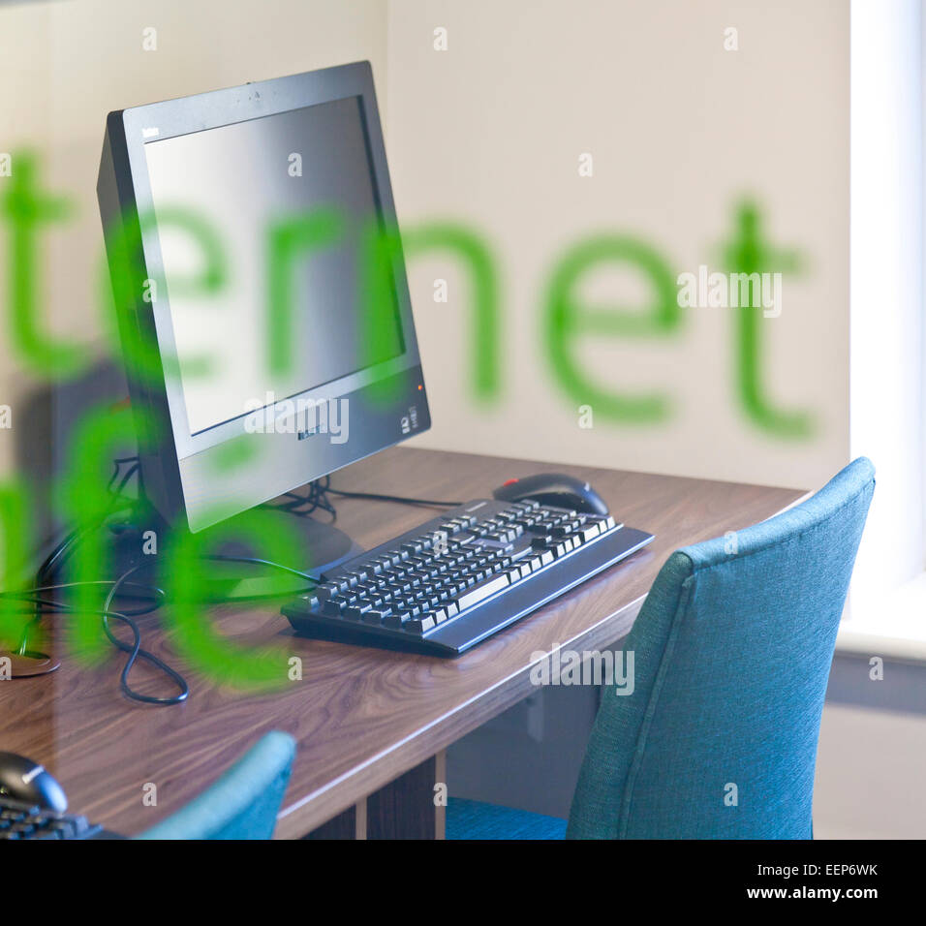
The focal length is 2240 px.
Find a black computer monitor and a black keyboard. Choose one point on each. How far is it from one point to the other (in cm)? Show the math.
Black computer monitor: pixel (257, 296), depth ~ 214.8 cm
Black keyboard: pixel (463, 574), depth ~ 201.5 cm
Gap across the image ~ 32.2 cm
Depth gap = 214.8 - 201.5 = 13.3 cm
Distance = sqrt(gap across the image**2 + depth gap**2) = sqrt(32.2**2 + 13.3**2) = 34.8 cm
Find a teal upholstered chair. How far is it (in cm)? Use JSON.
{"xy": [715, 688], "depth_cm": 177.5}
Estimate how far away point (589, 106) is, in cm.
254.4
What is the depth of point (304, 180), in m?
2.203
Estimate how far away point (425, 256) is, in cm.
269.1
